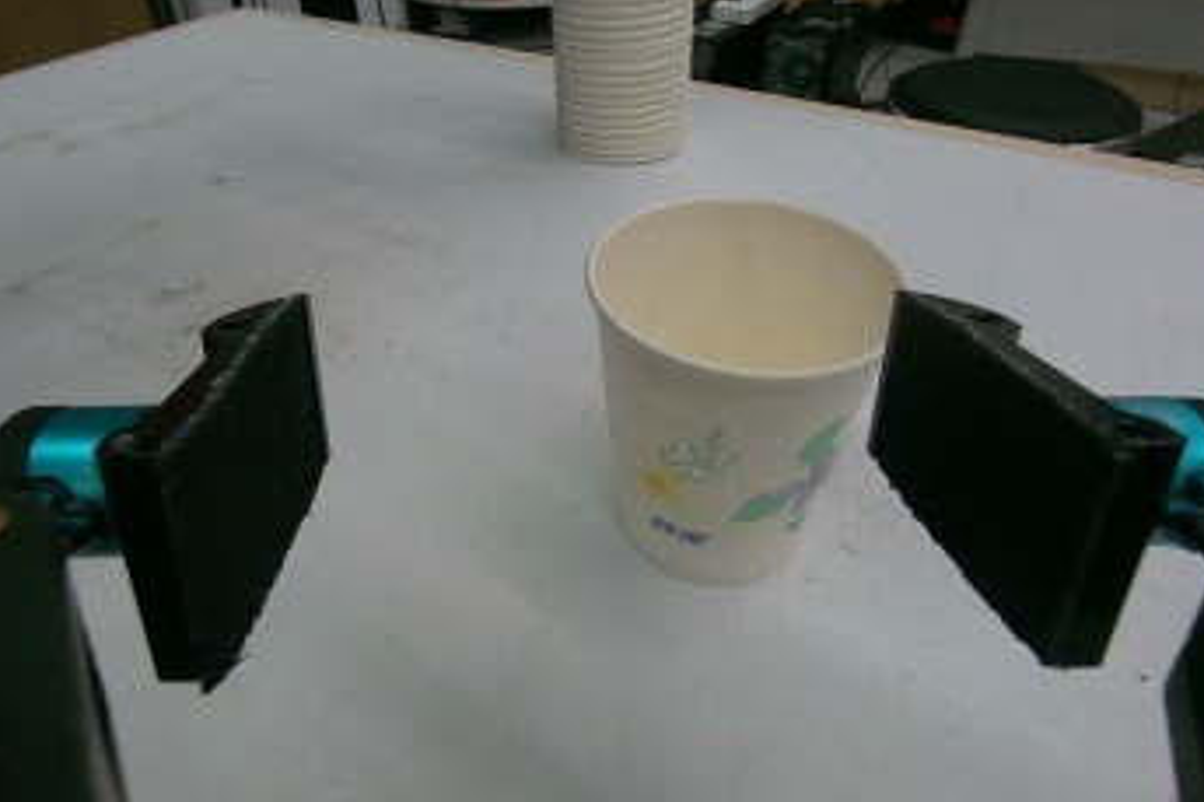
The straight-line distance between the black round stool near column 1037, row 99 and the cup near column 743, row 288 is 107.1 cm.
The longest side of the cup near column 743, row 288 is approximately 9.8 cm.
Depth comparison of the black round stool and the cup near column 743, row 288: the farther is the black round stool.
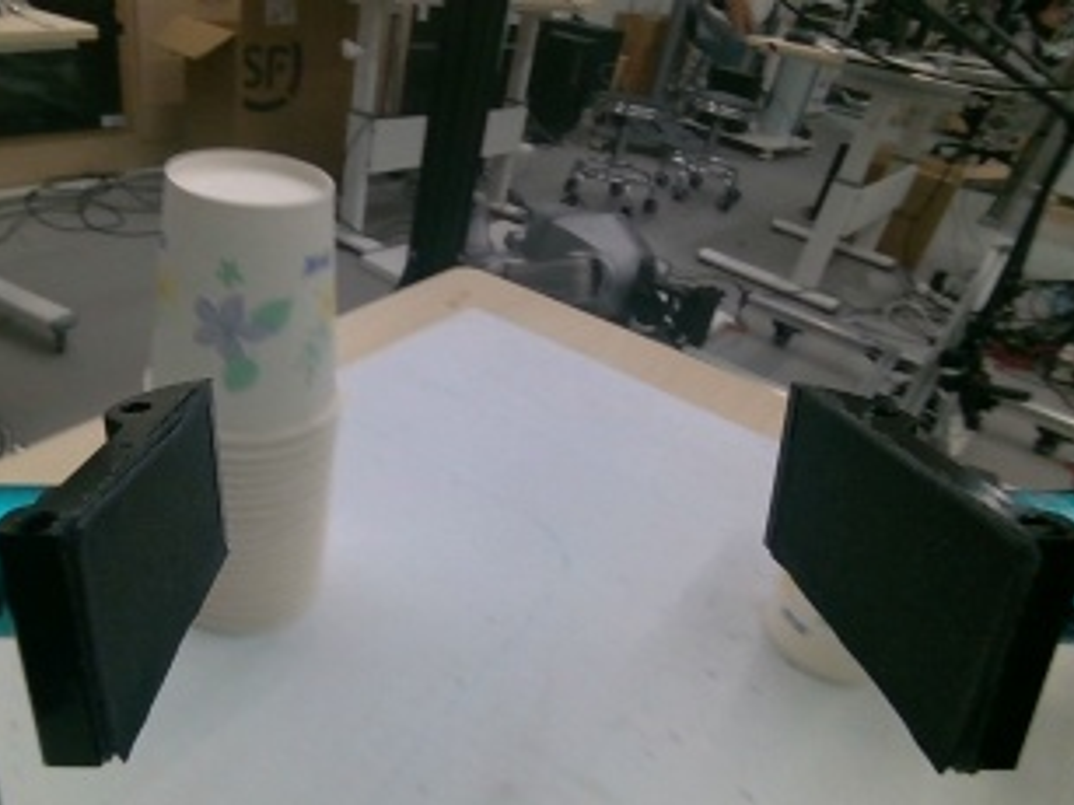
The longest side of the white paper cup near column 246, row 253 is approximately 9.7 cm.
